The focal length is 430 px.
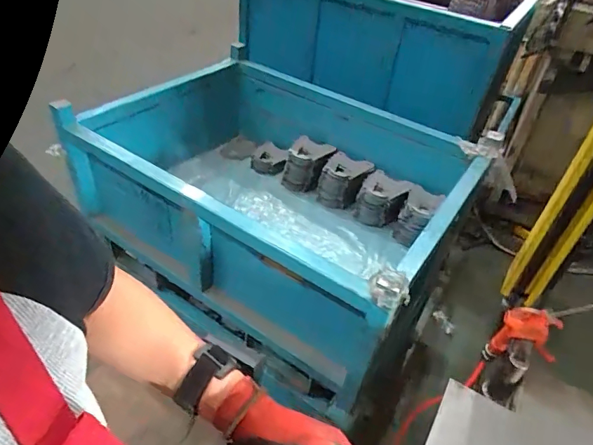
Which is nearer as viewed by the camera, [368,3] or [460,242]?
[368,3]

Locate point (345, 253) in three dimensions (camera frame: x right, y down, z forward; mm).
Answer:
(141, 88, 1227)

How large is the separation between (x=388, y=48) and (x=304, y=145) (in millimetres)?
474

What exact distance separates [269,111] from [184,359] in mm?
1192

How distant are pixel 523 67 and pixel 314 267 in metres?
1.701

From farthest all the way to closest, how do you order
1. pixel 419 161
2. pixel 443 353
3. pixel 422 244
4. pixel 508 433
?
pixel 443 353 → pixel 419 161 → pixel 422 244 → pixel 508 433

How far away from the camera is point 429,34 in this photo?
130.1 cm

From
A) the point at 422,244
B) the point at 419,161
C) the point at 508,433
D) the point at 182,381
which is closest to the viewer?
the point at 182,381

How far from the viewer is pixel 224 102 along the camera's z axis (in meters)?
1.510

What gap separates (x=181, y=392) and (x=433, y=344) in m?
1.502

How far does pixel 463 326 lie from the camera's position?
176.7cm

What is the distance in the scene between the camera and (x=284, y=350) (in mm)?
989

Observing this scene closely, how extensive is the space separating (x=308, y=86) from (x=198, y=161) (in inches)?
16.85

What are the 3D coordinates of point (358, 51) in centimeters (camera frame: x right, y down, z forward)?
(23.3, -63.7, 159.1)

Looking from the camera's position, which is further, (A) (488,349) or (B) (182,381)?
(A) (488,349)

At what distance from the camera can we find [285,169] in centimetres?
140.9

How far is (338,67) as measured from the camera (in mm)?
1768

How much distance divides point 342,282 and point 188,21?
161.7cm

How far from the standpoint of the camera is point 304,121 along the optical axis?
1.401 meters

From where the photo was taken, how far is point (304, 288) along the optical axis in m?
0.889

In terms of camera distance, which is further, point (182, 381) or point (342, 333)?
point (342, 333)

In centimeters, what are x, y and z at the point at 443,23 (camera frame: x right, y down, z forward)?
(42.3, -57.2, 122.7)

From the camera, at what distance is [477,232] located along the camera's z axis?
1994mm
